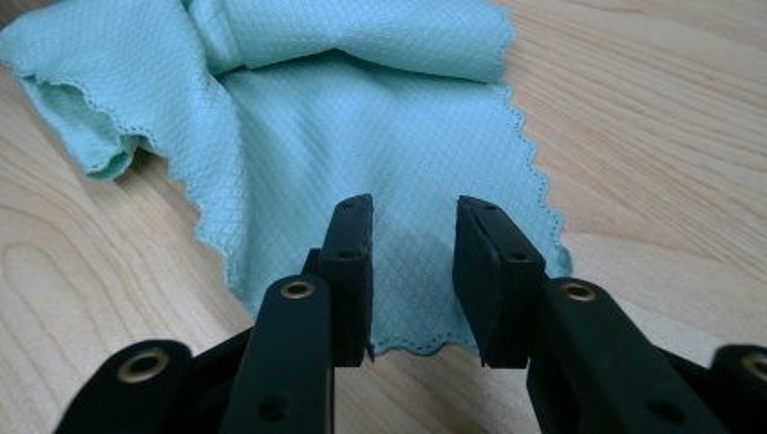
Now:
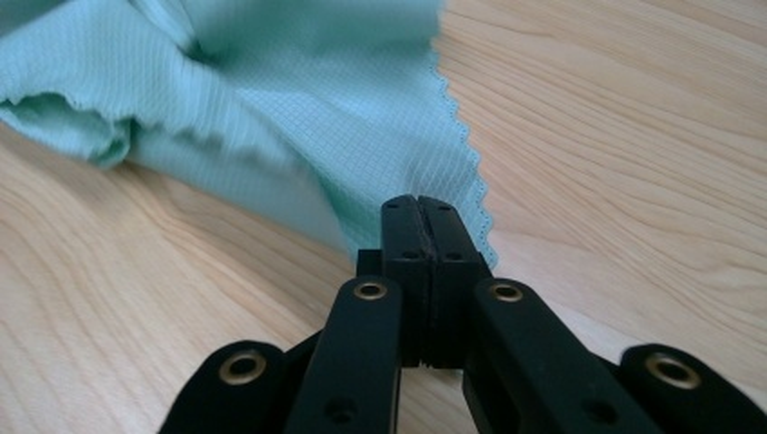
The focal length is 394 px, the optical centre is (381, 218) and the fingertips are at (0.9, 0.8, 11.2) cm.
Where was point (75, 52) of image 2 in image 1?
[108, 41]
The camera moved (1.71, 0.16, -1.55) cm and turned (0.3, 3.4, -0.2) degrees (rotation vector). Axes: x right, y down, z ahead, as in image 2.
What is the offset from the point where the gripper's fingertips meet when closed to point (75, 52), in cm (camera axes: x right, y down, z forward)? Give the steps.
Same point in image 1: (108, 41)
Lens distortion: small
With the camera's turn undone = (108, 41) rotated by (-0.3, -3.4, 0.2) degrees = (73, 35)
Parallax in y = 35 - 52 = -17 px
Pixels from centre = 35 - 218 = -183 px
Depth = (focal length · move down - pixels from centre · move ahead) / parallax = (394 · 0.16 - (-183) · (-1.55)) / (-17) = (63.04 - 283.65) / (-17) = -220.61 / (-17) = 13.0 cm
Right of the camera = (x - centre x) · depth / focal length = (75 - 381) · 13.0 / 394 = -10.1 cm
Down from the camera = (y - centre y) · depth / focal length = (52 - 218) · 13.0 / 394 = -5.5 cm
Offset = (right, down, depth) - fingertips = (-10.1, -5.5, 13.0) - (0.9, 0.8, 11.2) = (-11.0, -6.3, 1.8) cm
Between the fingers? no
